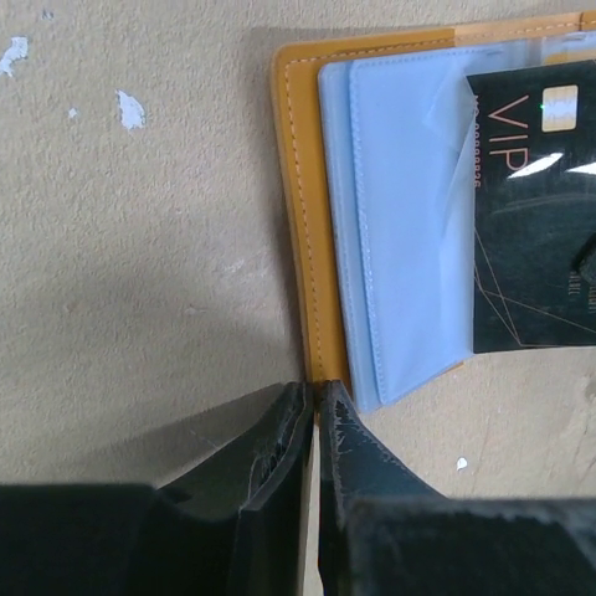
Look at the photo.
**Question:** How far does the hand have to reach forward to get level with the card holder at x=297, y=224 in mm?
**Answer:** 22 mm

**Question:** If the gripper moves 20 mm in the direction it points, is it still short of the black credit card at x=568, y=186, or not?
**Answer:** Yes

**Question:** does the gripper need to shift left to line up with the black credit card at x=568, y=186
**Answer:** No

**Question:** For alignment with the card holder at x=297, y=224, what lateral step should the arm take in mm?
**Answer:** 4 mm to the left

